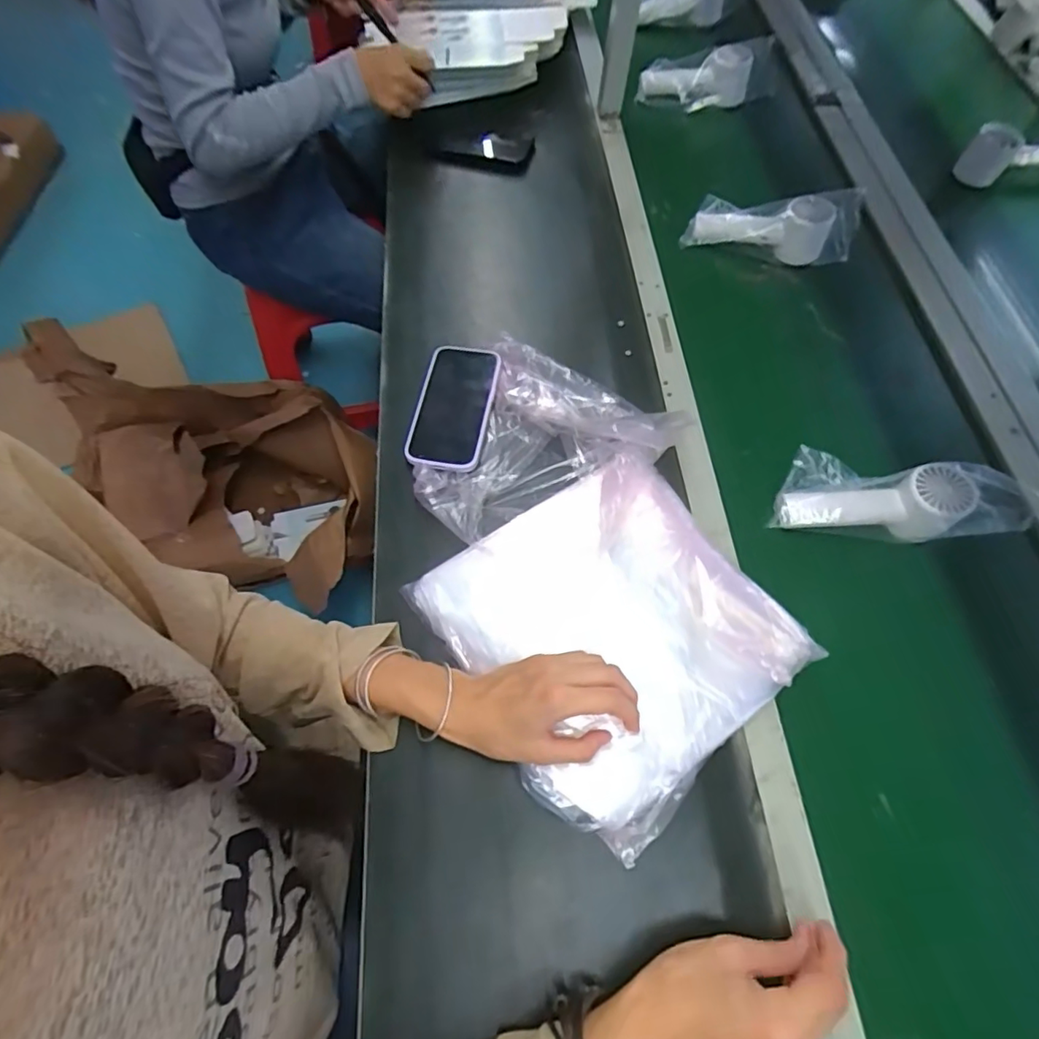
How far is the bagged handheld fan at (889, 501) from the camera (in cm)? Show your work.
Edge pixels: (779, 489), (1038, 514)
Real size across the line of sight: about 24.8 cm
Apparent size = sqrt((1038 - 779)^2 + (514 - 489)^2) = 260 px
Focal length: about 560 px
Distance = focal length * real size / apparent size = 560 * 24.8 / 260 = 53.4 cm
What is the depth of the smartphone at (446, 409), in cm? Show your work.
Edge pixels: (467, 348), (439, 469)
Real size across the line of sight: about 13.0 cm
Apparent size = sqrt((467 - 439)^2 + (469 - 348)^2) = 124 px
Distance = focal length * real size / apparent size = 560 * 13.0 / 124 = 58.7 cm
